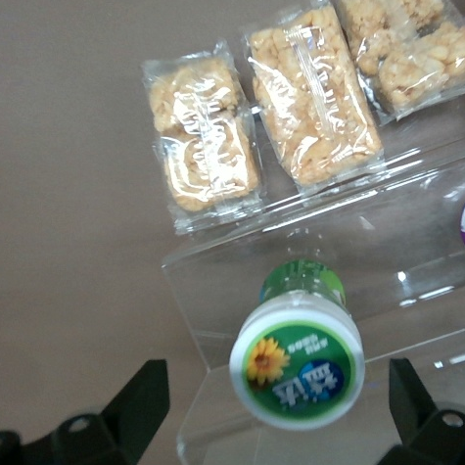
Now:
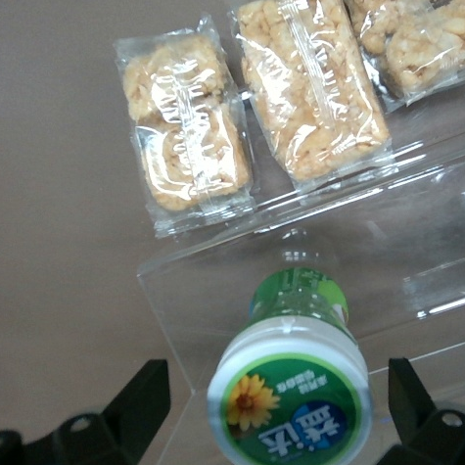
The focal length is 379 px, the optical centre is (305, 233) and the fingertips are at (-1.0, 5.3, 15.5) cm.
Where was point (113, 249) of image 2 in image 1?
[134, 246]
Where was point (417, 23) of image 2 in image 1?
[406, 49]
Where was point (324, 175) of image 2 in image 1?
[324, 180]
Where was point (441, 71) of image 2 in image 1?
[427, 91]
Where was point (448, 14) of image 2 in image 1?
[432, 42]
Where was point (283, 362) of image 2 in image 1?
[293, 328]
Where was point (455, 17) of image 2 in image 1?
[438, 45]
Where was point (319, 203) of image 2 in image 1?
[320, 204]
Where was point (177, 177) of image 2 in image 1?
[196, 181]
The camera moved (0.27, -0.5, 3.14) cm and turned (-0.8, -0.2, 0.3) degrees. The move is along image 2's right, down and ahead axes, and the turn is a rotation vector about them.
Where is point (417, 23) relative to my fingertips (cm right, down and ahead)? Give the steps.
In image 1: (406, 49)
Lens distortion: small
Corrected for the turn = (406, 49) rotated by (0.8, 0.2, -0.3) degrees = (407, 42)
Shift in y = 42 − 23 = 19 px
Pixels from centre = 42 − 233 = -191 px
Depth = (focal length × move down − pixels from centre × move ahead) ÷ shift = (379 × (-0.5) − (-191) × 3.14) ÷ 19 = (-189.5 − (-599.74)) ÷ 19 = 410.24 ÷ 19 = 21.6 cm
Right of the camera ≈ 6.4 cm
Down from the camera ≈ -12.2 cm
Offset = (right, down, depth) − fingertips = (6.4, -12.2, 21.6) − (-1.0, 5.3, 15.5) = (7.4, -17.5, 6.1) cm
Between the fingers? no
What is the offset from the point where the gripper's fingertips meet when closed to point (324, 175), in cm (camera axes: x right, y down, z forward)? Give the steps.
In image 1: (324, 180)
Lens distortion: small
Corrected for the turn = (324, 180) rotated by (0.8, 0.2, -0.3) degrees = (325, 174)
Shift in x = 325 − 324 = 1 px, too small to triangulate
Estimated depth ≈ 23.1 cm
Right of the camera = (x − centre x) × depth ÷ focal length = (324 − 305) × 23.1 ÷ 379 = 1.2 cm
Down from the camera = (y − centre y) × depth ÷ focal length = (175 − 233) × 23.1 ÷ 379 = -3.5 cm
Offset = (right, down, depth) − fingertips = (1.2, -3.5, 23.1) − (-1.0, 5.3, 15.5) = (2.2, -8.8, 7.6) cm
Between the fingers? no
